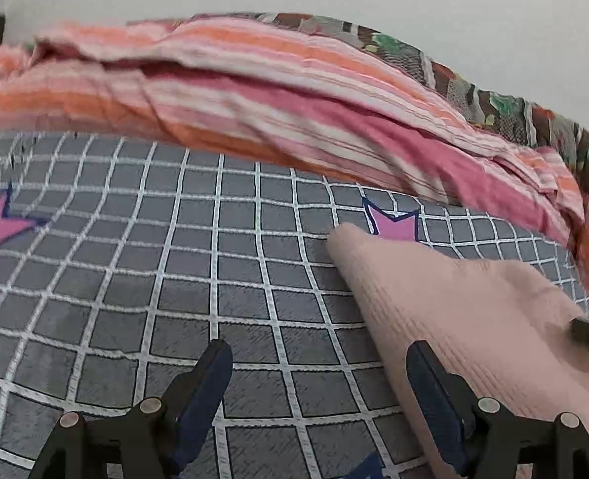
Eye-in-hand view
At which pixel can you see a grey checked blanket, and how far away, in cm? 137,299, 18.7 centimetres
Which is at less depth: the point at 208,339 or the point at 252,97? point at 208,339
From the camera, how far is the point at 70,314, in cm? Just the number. 15.4
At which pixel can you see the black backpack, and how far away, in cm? not in view
